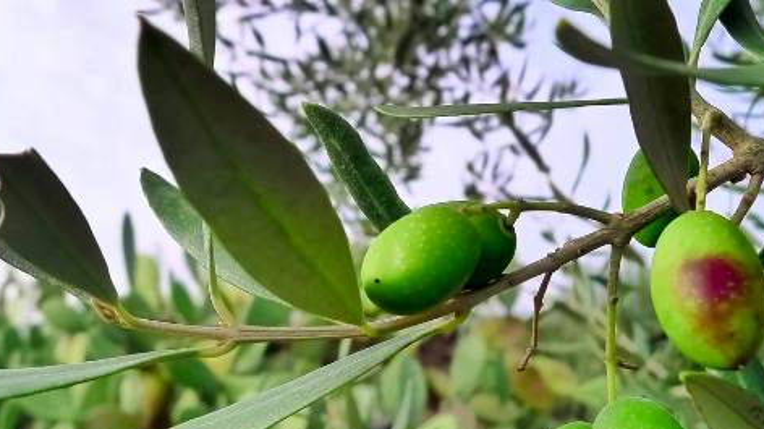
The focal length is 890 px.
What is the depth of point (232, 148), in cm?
11.1
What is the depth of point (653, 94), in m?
0.122
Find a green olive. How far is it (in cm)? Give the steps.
Pixel: (711, 290)
Opposite edges: (688, 212), (734, 368)
Size in the image = sqrt((734 - 688)^2 + (368 - 212)^2) = 163 px
Physical size: about 2.2 cm
Distance from the camera = focal length * physical size / size in the image = 890 * 2.2 / 163 = 12.0 cm
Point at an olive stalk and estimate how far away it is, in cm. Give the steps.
Pixel: (612, 319)
Opposite edges: (609, 402), (615, 246)
Size in the image = sqrt((615 - 609)^2 + (402 - 246)^2) = 156 px
Physical size: about 2.5 cm
Distance from the camera = focal length * physical size / size in the image = 890 * 2.5 / 156 = 14.3 cm
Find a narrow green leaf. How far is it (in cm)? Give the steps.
Pixel: (248, 182)
Opposite edges: (141, 20), (352, 321)
Size in the image = sqrt((352 - 141)^2 + (321 - 20)^2) = 368 px
Physical size: about 4.8 cm
Distance from the camera = focal length * physical size / size in the image = 890 * 4.8 / 368 = 11.6 cm
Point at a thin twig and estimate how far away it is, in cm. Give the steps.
Pixel: (536, 321)
Opposite edges: (523, 369), (547, 272)
Size in the image = sqrt((547 - 523)^2 + (369 - 272)^2) = 100 px
Physical size: about 1.7 cm
Distance from the camera = focal length * physical size / size in the image = 890 * 1.7 / 100 = 15.1 cm
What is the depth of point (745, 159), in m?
0.139
